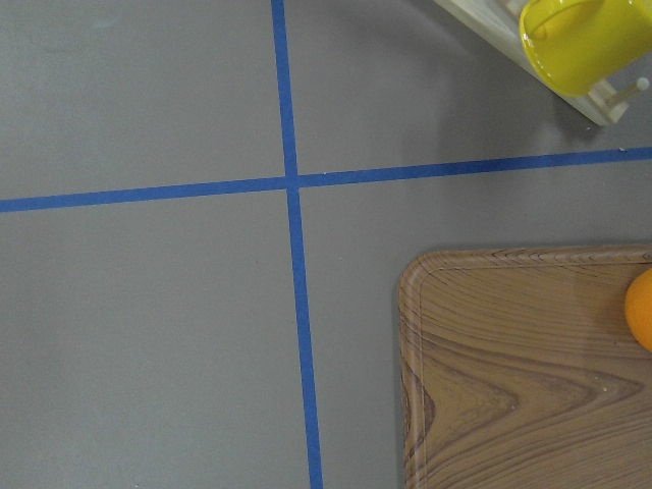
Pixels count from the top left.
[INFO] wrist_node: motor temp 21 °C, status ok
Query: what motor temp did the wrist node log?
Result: The wrist node logged a motor temp of 21 °C.
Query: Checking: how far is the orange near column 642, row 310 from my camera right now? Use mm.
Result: 337
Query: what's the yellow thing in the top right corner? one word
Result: Cup
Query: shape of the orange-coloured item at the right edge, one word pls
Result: Round
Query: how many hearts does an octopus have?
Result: An octopus has three hearts.
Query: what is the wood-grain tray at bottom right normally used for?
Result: Carrying or serving food and drinks
